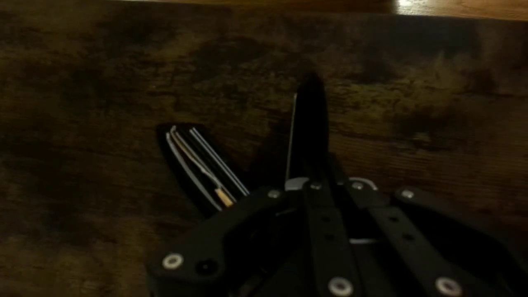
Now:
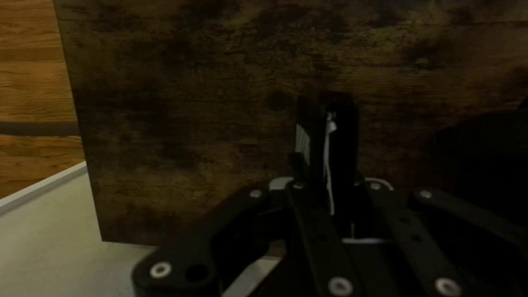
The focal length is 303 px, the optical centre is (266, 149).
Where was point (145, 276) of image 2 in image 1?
on the gripper
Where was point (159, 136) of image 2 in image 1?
[45, 196]
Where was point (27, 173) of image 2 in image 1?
out of view
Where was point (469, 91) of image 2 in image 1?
[486, 188]
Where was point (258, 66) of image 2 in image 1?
[193, 116]
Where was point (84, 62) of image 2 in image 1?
out of view
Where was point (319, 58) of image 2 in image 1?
[277, 115]
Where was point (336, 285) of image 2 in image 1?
on the gripper
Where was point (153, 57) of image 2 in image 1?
[51, 87]
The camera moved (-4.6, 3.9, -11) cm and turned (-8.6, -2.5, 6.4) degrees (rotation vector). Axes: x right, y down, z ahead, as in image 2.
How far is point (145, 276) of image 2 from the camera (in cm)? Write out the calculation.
Match in image 1: it moves with the camera, so can't triangulate
Depth by eye ≈ 7.8 cm
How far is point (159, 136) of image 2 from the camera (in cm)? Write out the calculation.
Match in image 1: (45, 196)
Lens distortion: small
Without the rotation = (45, 196) rotated by (8.6, 2.5, -6.4) degrees = (72, 172)
Shift in x = 72 - 159 = -87 px
Pixels from centre = 72 - 266 = -194 px
Depth = (focal length · move right - pixels from centre · move ahead) / shift = (303 · (-4.6) - (-194) · (-11)) / (-87) = (-1393.8 - 2134) / (-87) = -3527.8 / (-87) = 40.5 cm
